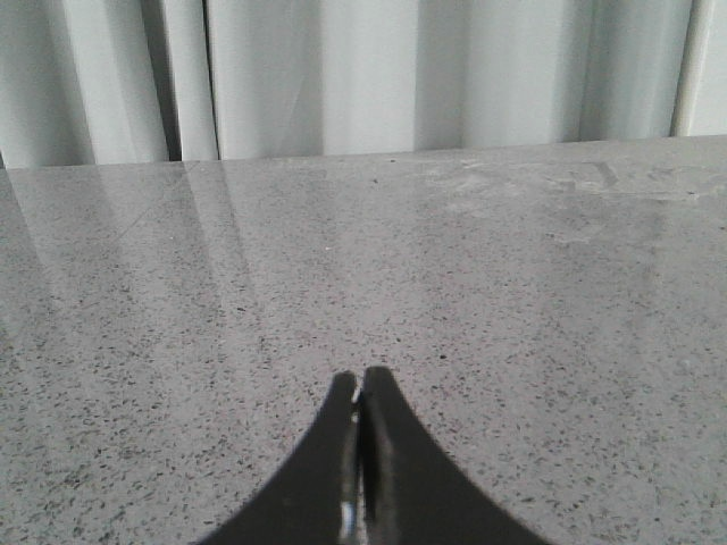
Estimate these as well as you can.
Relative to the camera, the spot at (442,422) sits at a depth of 24 cm.
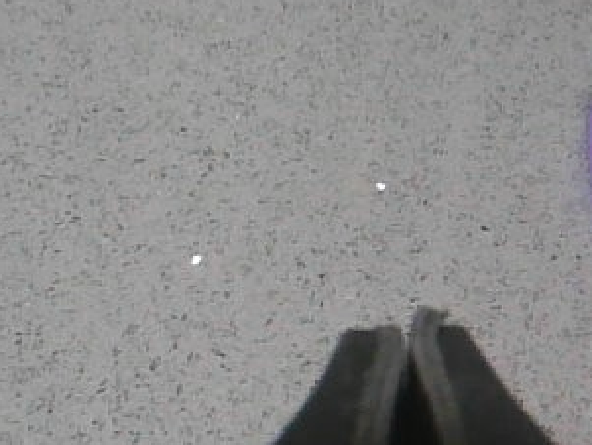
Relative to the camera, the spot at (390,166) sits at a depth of 43 cm.
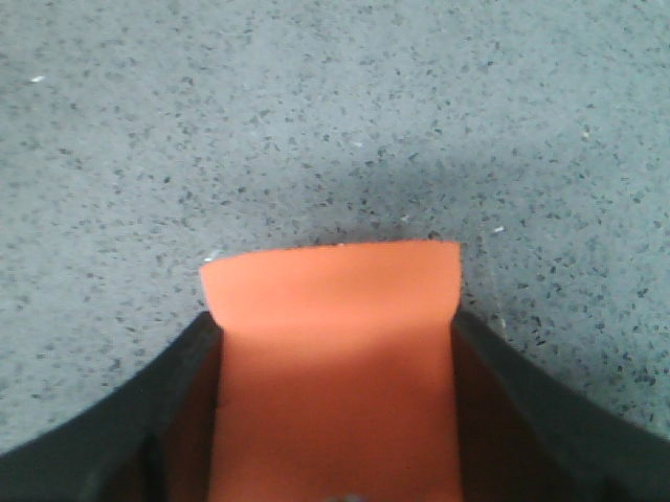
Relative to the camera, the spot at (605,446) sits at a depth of 7 cm.
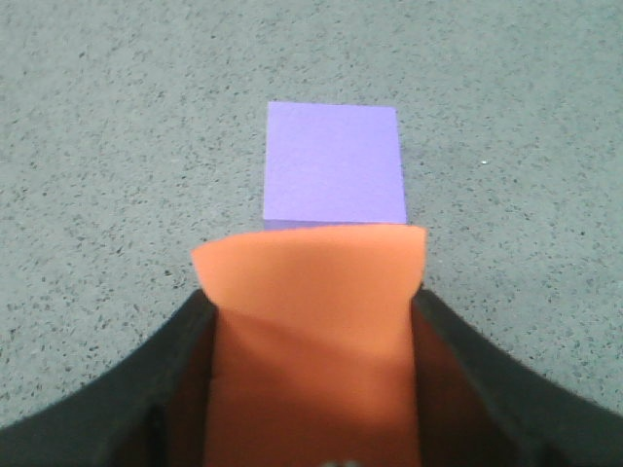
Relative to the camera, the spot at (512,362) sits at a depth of 8 cm.
